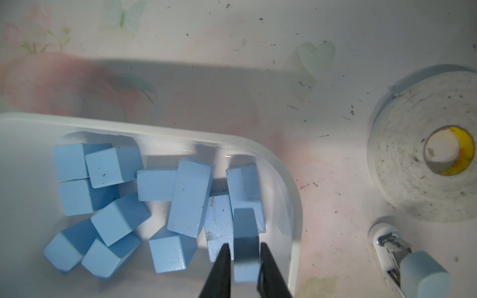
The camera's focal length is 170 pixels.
- Does a band rising from the image's bottom edge touch the block located at (194, 177) before it touches the blue cube located at (173, 246)?
= no
- If you index the photo as a matrix with rows counted from the top, does the blue cube located at (173, 246) sit in a later row than the block located at (194, 177)?
= yes
